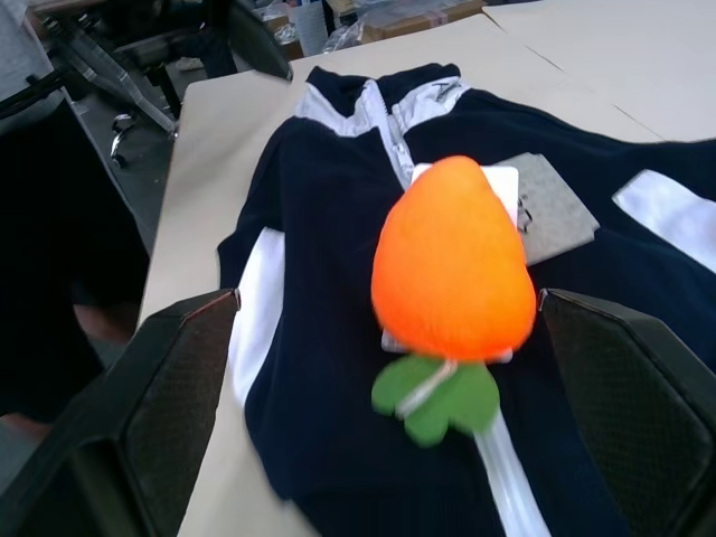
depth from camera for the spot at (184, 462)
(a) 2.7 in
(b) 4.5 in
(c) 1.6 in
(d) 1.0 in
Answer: a
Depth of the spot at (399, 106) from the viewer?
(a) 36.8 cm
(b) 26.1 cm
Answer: a
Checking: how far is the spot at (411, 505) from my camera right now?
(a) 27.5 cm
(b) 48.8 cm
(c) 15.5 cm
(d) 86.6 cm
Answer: c
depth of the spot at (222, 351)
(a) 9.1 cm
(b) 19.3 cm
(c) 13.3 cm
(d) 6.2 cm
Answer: a
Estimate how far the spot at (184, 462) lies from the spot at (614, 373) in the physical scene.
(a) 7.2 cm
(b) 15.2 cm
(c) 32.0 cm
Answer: a
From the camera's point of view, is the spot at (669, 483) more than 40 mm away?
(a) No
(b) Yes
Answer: b
